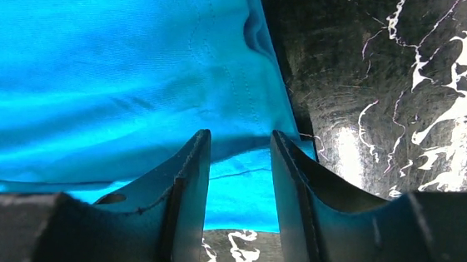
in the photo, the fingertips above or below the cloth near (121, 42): Below
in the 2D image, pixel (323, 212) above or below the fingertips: Below
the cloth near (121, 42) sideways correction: Left: 5.0cm
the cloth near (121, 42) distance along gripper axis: 2.7cm
